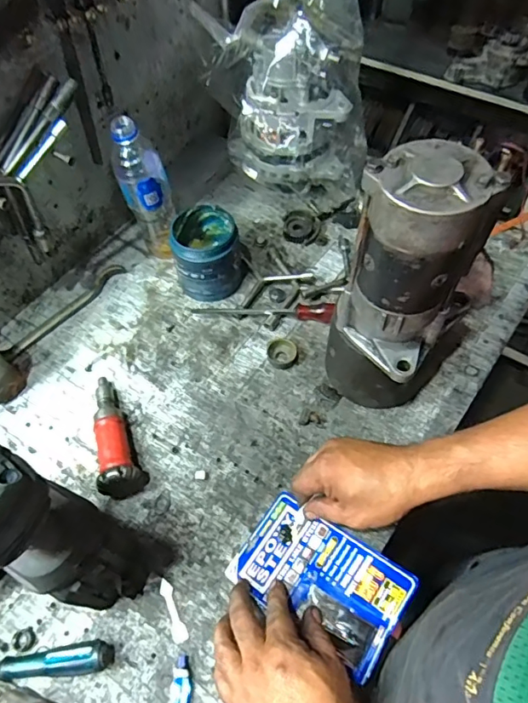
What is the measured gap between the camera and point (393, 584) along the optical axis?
50.7 centimetres

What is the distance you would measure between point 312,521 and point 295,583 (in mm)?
66

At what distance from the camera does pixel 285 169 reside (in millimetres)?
766

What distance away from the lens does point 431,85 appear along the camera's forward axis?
57.18 inches

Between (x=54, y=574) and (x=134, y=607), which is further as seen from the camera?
(x=134, y=607)

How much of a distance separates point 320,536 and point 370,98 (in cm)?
155.0

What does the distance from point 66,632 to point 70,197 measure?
548mm

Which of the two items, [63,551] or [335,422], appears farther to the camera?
[335,422]

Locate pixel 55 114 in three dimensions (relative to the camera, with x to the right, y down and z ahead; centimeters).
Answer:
(-22.8, -25.9, 53.6)

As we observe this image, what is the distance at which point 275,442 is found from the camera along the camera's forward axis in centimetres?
60.2

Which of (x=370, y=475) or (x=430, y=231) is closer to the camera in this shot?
(x=430, y=231)

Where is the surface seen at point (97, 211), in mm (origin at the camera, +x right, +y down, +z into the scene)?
(-253, -212, 744)

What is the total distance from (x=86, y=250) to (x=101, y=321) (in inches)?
5.42

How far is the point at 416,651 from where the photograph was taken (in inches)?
14.90

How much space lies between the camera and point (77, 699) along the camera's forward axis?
463 mm

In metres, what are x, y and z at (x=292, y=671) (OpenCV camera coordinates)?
(0.023, 0.263, 0.404)

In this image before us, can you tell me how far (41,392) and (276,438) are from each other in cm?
31.8

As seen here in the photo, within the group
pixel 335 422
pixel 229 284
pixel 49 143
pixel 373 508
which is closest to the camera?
pixel 373 508

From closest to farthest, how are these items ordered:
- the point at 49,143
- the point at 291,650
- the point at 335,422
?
the point at 291,650, the point at 49,143, the point at 335,422

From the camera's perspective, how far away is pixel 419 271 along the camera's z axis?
0.394m

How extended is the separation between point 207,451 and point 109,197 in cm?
41.5

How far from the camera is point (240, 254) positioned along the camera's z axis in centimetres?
75.3

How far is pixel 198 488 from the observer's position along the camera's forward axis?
572mm
